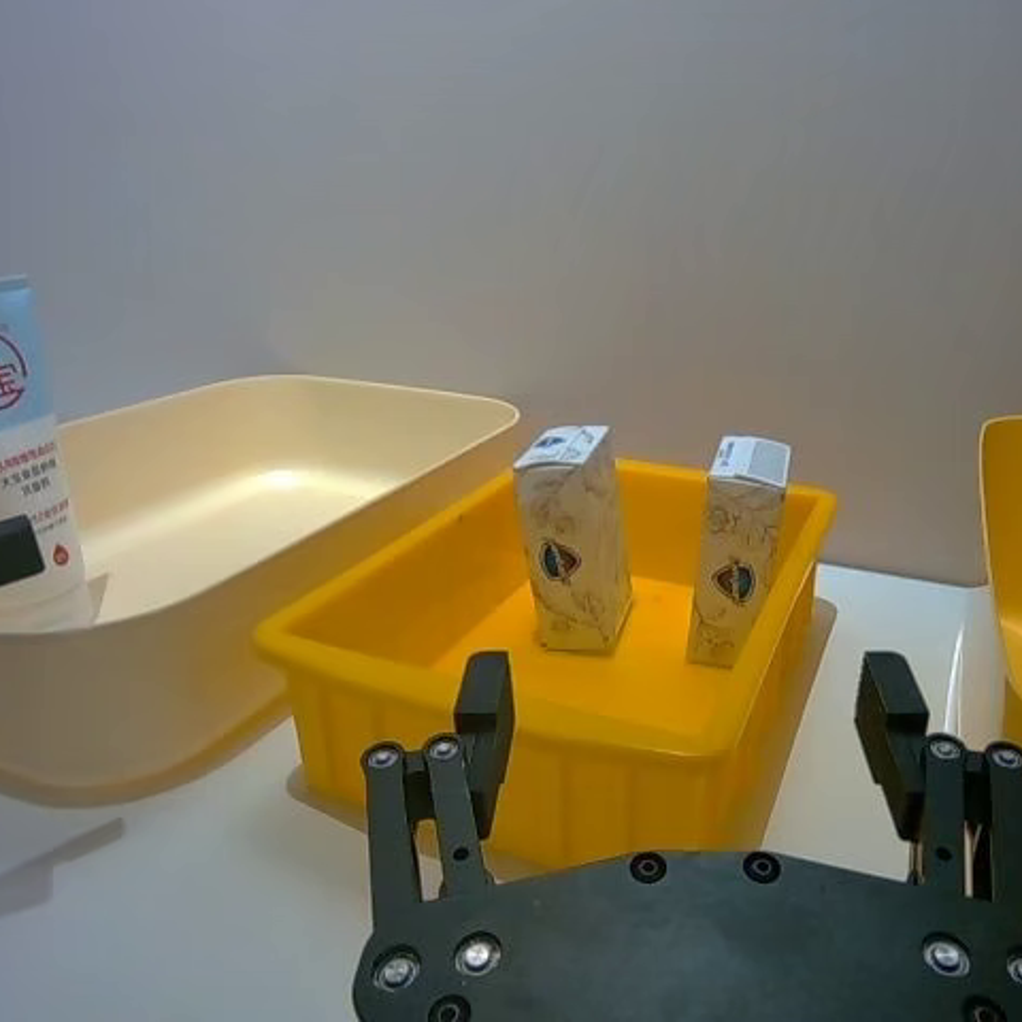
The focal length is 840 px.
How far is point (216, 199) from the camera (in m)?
0.608
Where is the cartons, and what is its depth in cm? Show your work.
Pixel: (573, 535)
Edge pixels: (558, 426), (588, 652)
Span in pixels = √((588 − 558)² + (652 − 426)²) = 228 px
Real span ≈ 11.2 cm
Distance = focal length × real span ÷ span in pixels = 840 × 11.2 ÷ 228 = 41.3 cm
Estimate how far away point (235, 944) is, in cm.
26.6
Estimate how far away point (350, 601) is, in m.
0.341
